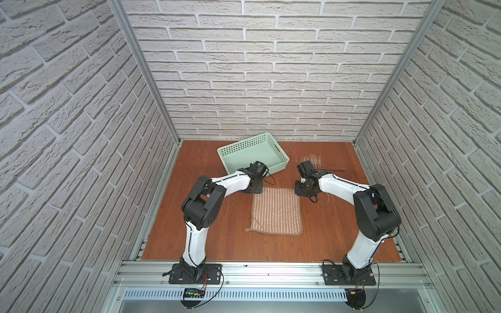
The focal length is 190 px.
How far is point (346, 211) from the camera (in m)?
0.931
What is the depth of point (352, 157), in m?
1.151
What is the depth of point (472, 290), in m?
0.594
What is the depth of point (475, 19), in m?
0.584
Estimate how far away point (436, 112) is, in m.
0.709
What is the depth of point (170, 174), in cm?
108.2
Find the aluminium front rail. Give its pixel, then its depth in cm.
(278, 287), 74.2 cm
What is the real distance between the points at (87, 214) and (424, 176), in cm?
123.6
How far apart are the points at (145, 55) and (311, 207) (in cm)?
106.3
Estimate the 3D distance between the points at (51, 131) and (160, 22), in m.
0.569
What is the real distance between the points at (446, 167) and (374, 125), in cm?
48.3
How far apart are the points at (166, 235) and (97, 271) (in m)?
0.248
